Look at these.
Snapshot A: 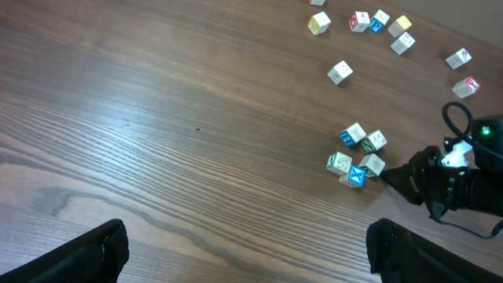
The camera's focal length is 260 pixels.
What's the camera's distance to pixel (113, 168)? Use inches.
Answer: About 15.8 inches
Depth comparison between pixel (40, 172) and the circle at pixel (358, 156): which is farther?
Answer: The circle at pixel (358, 156)
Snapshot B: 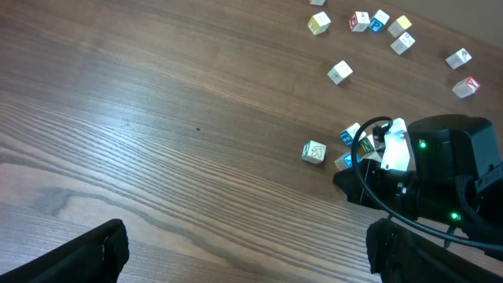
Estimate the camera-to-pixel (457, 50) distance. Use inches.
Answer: About 24.2 inches
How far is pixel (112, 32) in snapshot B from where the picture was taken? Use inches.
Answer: About 18.3 inches
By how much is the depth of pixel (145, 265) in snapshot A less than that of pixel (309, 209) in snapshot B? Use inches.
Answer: 2.7 inches
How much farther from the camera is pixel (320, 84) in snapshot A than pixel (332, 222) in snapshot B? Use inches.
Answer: 2.9 inches
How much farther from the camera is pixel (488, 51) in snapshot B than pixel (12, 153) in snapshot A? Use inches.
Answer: 9.8 inches
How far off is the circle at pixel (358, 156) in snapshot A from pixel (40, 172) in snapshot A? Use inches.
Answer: About 20.9 inches
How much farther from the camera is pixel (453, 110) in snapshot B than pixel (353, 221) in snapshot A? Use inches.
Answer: 4.4 inches
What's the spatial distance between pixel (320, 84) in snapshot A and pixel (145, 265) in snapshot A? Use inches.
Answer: About 17.4 inches
